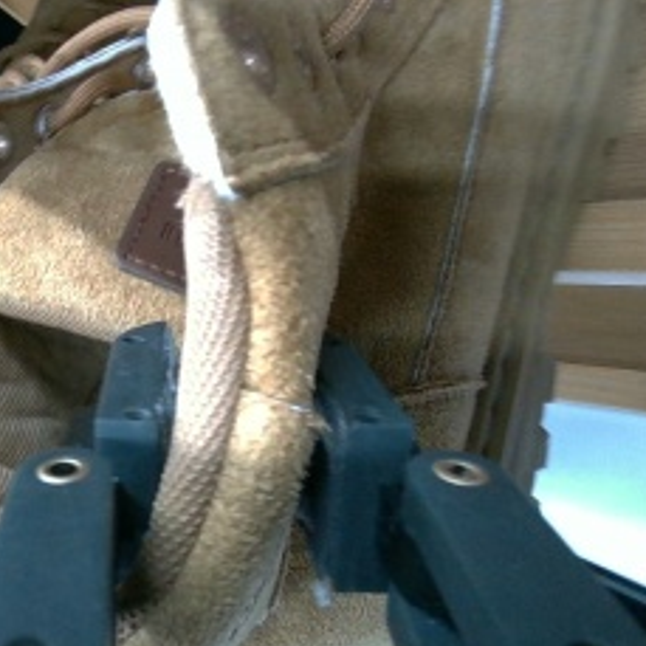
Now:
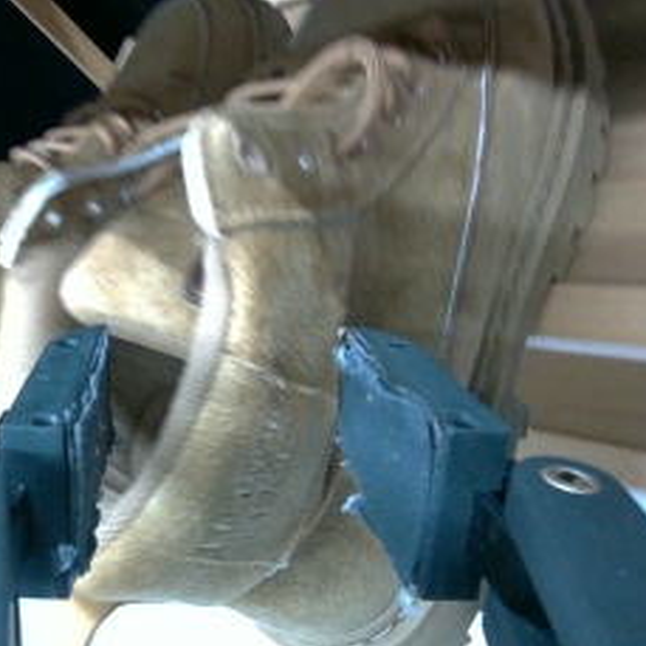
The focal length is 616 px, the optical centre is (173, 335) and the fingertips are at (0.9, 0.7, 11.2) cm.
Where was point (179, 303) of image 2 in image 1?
[110, 275]
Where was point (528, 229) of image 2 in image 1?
[561, 144]
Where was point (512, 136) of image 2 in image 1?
[533, 19]
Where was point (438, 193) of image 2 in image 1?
[437, 98]
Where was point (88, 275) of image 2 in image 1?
out of view
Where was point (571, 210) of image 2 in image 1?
[607, 116]
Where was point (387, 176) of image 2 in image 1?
[375, 79]
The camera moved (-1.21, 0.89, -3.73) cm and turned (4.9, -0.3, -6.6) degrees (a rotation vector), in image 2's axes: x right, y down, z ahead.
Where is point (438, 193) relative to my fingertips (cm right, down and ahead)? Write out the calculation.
Match in image 1: (437, 98)
Lens distortion: small
Without the rotation = (437, 98) rotated by (-4.9, 0.3, 6.6) degrees = (456, 187)
Parallax in x = 456 - 438 = 18 px
Pixels from centre = 456 - 173 = 283 px
Depth = (focal length × move right - pixels from centre × move ahead) / parallax = (616 × (-1.21) - 283 × (-3.73)) / 18 = (-745.36 - (-1055.59)) / 18 = 310.23 / 18 = 17.2 cm
Right of the camera = (x - centre x) × depth / focal length = (438 - 173) × 17.2 / 616 = 7.4 cm
Down from the camera = (y - centre y) × depth / focal length = (193 - 335) × 17.2 / 616 = -4.0 cm
Offset = (right, down, depth) - fingertips = (7.4, -4.0, 17.2) - (0.9, 0.7, 11.2) = (6.5, -4.7, 6.0) cm
Would closing now pinch that exact spot? no
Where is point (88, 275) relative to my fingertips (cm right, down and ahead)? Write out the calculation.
Match in image 1: out of view, so can't triangulate
Depth ≈ 15.1 cm
Right of the camera = (x - centre x) × depth / focal length = (88 - 173) × 15.1 / 616 = -2.1 cm
Down from the camera = (y - centre y) × depth / focal length = (275 - 335) × 15.1 / 616 = -1.5 cm
Offset = (right, down, depth) - fingertips = (-2.1, -1.5, 15.1) - (0.9, 0.7, 11.2) = (-3.0, -2.2, 3.9) cm
Would closing now pinch that exact spot? no
